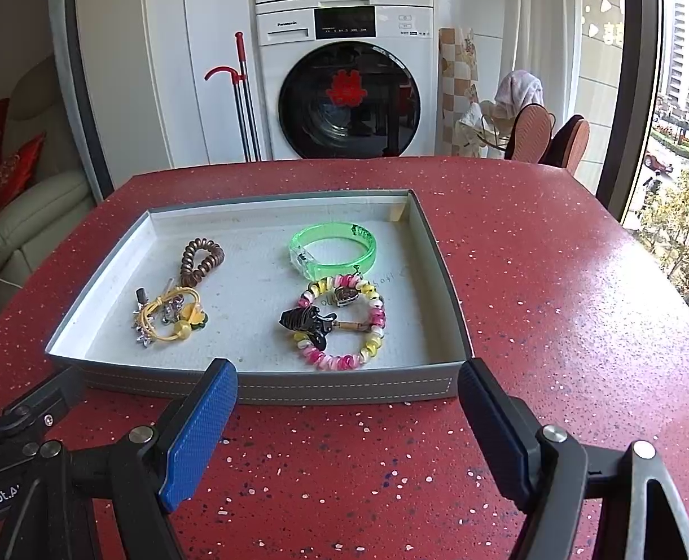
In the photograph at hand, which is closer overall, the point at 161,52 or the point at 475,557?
the point at 475,557

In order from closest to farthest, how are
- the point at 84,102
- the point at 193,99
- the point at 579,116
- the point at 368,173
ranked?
the point at 368,173 → the point at 579,116 → the point at 84,102 → the point at 193,99

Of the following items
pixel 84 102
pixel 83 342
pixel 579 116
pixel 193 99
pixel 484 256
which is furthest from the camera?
pixel 193 99

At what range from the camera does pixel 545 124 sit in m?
0.681

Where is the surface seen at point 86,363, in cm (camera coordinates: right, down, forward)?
(-16.9, 5.6, 17.7)

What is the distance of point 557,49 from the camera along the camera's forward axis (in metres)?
0.718

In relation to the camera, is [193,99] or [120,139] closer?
[120,139]

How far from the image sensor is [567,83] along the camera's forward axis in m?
0.761

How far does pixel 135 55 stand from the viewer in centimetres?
69.8

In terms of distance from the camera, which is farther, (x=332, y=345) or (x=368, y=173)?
(x=368, y=173)

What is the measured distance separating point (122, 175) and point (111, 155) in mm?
82

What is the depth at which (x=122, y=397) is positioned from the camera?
0.196 meters

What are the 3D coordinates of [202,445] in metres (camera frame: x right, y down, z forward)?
(-0.039, 0.045, 0.081)

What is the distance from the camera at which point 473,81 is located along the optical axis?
42.04 inches

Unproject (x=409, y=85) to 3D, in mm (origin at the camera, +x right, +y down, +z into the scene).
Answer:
(223, -660, 1035)

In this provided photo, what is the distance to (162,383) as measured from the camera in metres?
0.182

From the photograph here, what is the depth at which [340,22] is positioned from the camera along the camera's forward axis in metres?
0.896

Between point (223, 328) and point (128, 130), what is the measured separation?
3.192ft

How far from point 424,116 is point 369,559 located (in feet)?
4.087

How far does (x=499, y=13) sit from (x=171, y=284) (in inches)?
55.71

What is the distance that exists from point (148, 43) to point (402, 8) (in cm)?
79.0

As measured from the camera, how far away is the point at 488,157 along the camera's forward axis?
90.2 cm

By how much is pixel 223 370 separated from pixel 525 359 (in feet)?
0.640
